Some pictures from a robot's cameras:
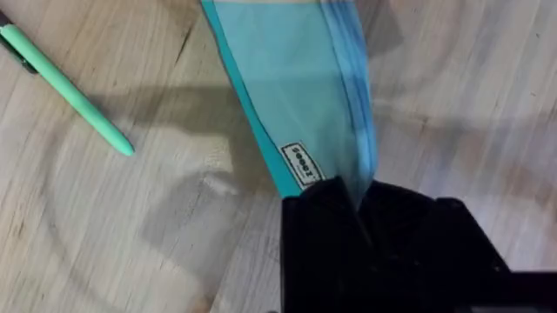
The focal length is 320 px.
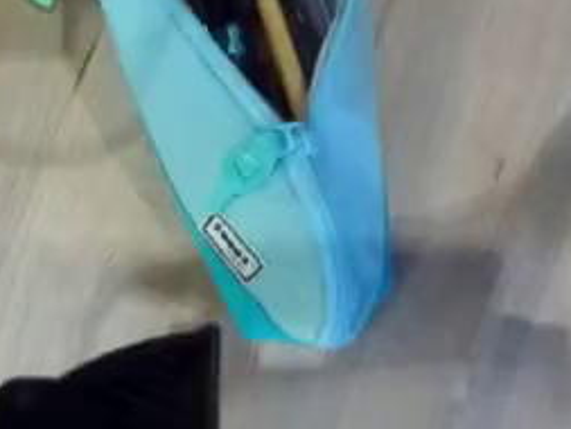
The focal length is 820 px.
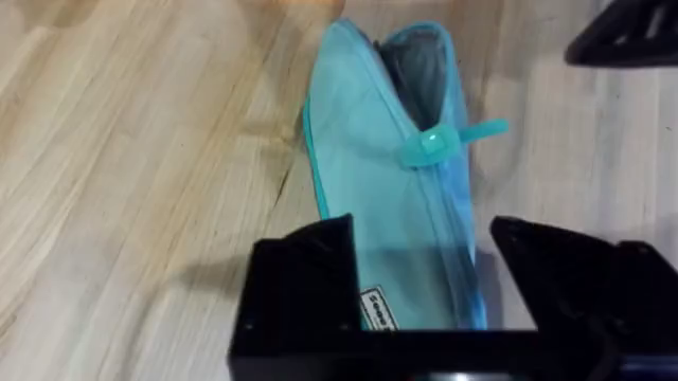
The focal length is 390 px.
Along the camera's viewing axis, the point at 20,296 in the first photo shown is 22.3 cm out.
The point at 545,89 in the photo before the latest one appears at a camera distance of 41.4 cm.
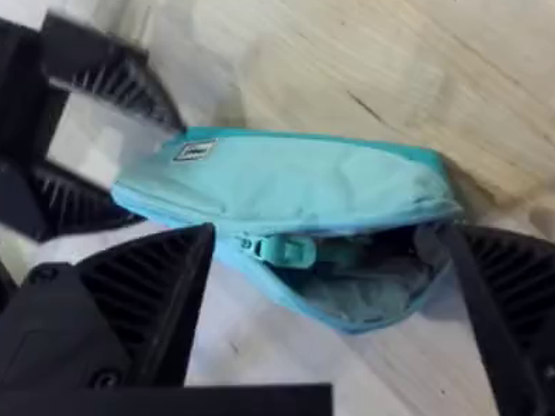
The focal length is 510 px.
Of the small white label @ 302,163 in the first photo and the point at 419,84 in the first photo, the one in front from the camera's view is the small white label @ 302,163 in the first photo.
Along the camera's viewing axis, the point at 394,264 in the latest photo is 28.1 cm out.
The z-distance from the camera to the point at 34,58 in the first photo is 21.2 cm.
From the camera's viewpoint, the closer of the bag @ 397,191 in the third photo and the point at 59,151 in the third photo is the bag @ 397,191 in the third photo.
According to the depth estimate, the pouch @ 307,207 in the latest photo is 26.0 cm from the camera.
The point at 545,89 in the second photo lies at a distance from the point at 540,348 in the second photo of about 12.5 cm.
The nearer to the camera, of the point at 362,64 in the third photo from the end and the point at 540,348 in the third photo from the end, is the point at 362,64 in the third photo from the end.
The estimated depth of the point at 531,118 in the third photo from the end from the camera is 41.2 cm.
